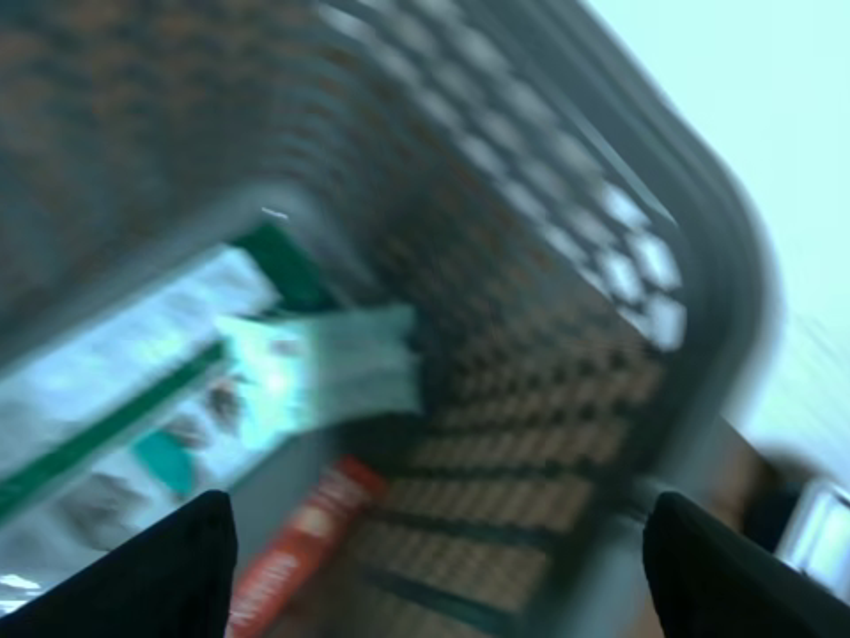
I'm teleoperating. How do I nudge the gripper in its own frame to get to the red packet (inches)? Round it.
3 inches to the left, 9 inches down and 8 inches forward
